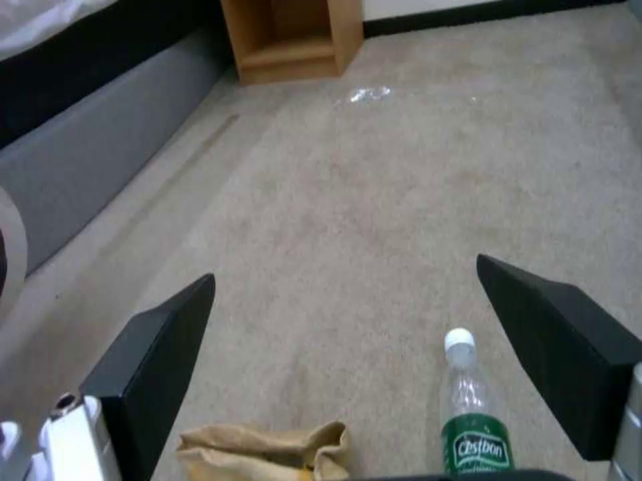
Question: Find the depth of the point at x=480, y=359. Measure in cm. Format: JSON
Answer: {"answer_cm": 38.5}

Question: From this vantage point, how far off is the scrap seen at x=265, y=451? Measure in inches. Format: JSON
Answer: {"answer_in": 12.9}

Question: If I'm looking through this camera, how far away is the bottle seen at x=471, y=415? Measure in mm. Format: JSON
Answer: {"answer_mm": 289}

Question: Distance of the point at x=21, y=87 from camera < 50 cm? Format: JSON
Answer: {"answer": false}

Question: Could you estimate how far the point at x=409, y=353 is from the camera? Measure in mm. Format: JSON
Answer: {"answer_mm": 409}

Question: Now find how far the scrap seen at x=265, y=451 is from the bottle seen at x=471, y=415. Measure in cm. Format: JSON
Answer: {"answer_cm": 19.8}

